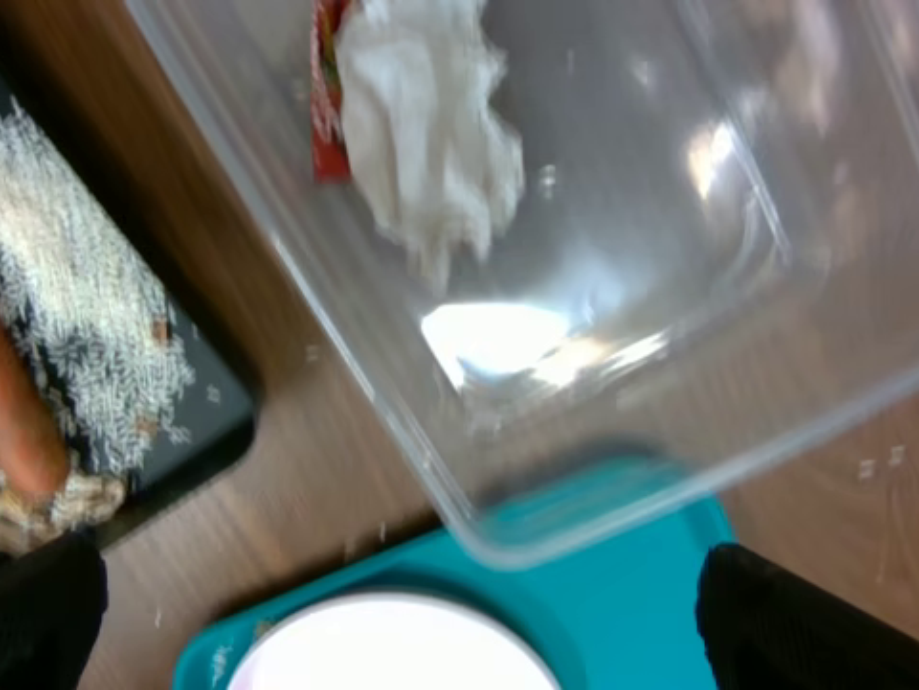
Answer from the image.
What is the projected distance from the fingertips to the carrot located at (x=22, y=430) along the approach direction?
~0.169 metres
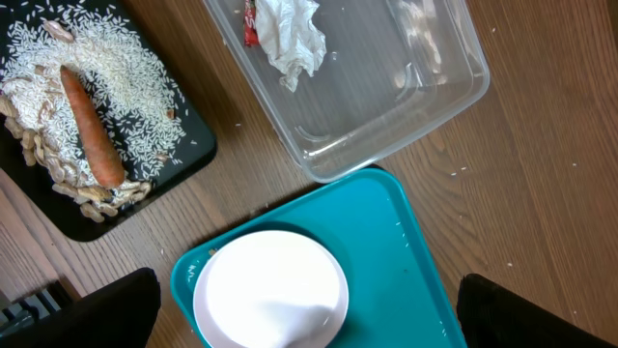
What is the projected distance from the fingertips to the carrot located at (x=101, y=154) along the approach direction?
~0.218 metres
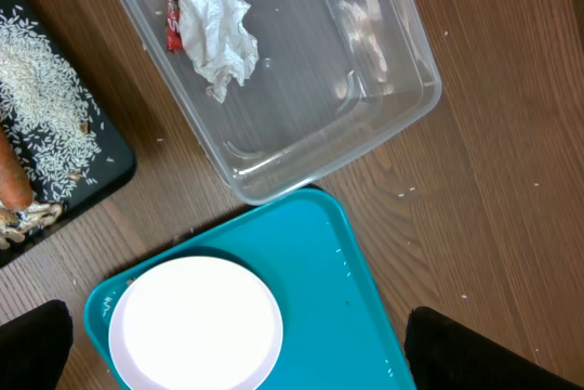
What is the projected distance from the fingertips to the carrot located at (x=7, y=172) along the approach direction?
~0.218 metres
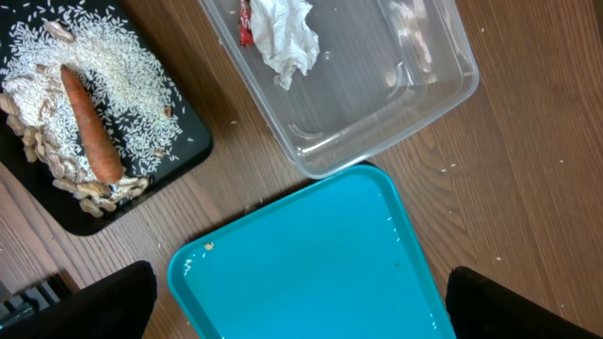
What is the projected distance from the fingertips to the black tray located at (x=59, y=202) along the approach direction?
~0.212 metres
